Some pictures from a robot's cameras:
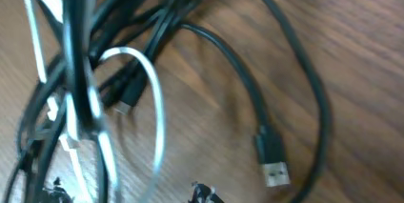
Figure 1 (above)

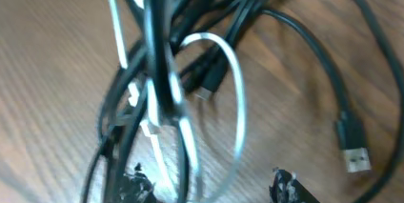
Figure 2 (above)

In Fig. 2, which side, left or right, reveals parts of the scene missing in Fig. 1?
left
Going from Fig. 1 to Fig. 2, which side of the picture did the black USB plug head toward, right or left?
right
